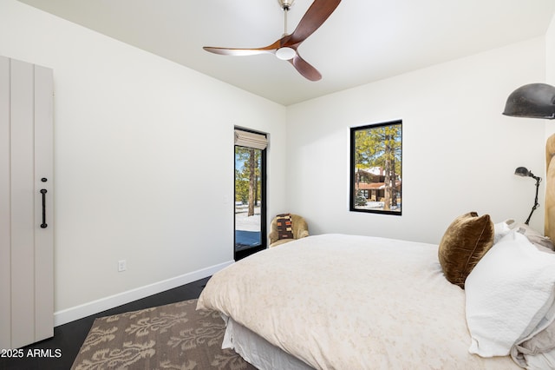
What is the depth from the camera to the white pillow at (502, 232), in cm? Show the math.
Edge pixels: (494, 238), (514, 221)
Actual size parallel to the image plane ≈ 17.6 cm
Size in the image = √((514 − 494)² + (238 − 221)²) = 26 px
Focal length ≈ 240 px
Distance = focal length × actual size ÷ size in the image = 240 × 17.6 ÷ 26 = 162.5 cm
